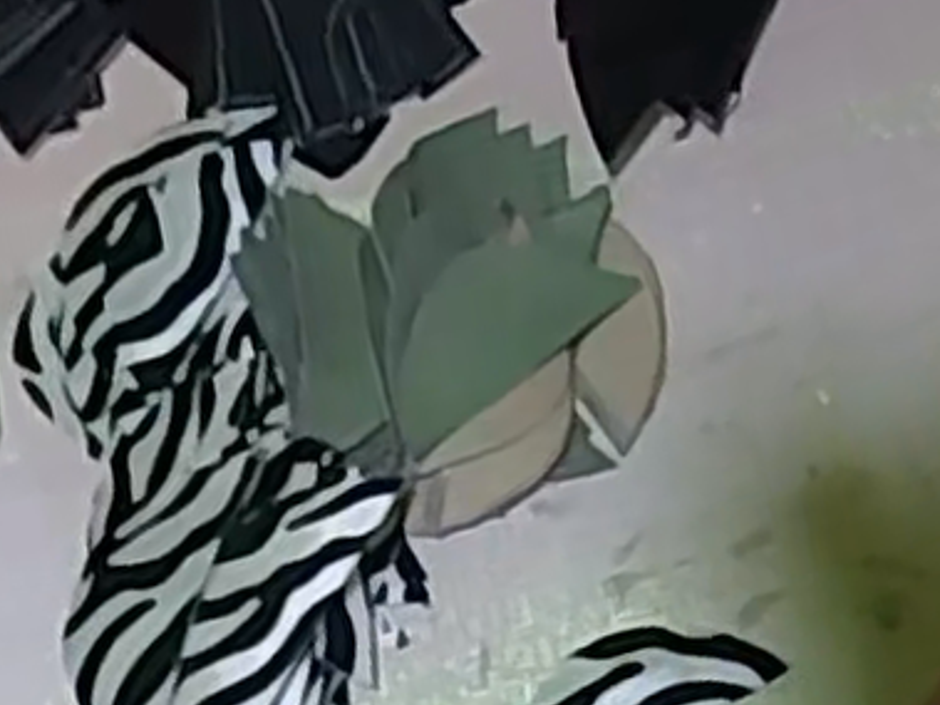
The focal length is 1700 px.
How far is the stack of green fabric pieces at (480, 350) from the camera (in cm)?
57.7
